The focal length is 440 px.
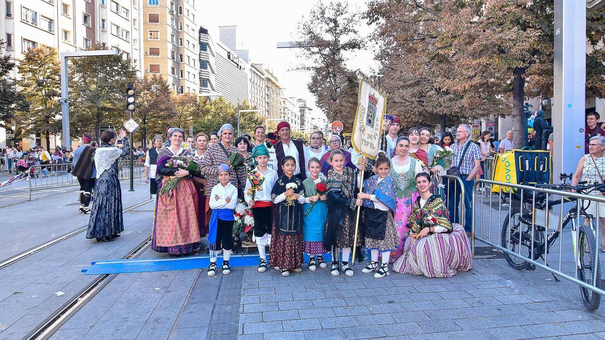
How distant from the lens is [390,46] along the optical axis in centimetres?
2267

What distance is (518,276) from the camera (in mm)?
5379

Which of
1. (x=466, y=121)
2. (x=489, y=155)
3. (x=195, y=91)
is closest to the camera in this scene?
(x=489, y=155)

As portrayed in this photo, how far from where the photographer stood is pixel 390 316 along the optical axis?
416 cm

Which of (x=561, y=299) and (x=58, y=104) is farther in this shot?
(x=58, y=104)

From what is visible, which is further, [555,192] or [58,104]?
[58,104]

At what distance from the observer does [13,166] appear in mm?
27375

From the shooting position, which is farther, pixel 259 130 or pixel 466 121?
pixel 466 121

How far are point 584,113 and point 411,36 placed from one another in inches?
403

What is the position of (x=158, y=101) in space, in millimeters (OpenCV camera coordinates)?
(-12444, -5928, 38000)

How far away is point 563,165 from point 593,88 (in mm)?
4503

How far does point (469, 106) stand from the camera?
14.6m

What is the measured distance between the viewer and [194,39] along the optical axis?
228 ft

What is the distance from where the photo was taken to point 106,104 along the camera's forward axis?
3038cm

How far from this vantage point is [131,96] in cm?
1658

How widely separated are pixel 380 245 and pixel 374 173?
57.5 inches

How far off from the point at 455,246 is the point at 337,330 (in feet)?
7.50

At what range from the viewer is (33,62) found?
3027 cm

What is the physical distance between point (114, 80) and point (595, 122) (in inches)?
1186

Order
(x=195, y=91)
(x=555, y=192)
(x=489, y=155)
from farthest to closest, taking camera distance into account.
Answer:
(x=195, y=91) → (x=489, y=155) → (x=555, y=192)

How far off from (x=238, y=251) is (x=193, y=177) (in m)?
1.37

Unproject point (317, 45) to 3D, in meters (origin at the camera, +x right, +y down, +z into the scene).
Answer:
(0.93, -7.53, 26.47)

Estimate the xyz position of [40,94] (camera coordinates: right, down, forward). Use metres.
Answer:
(-18.51, -5.31, 31.06)
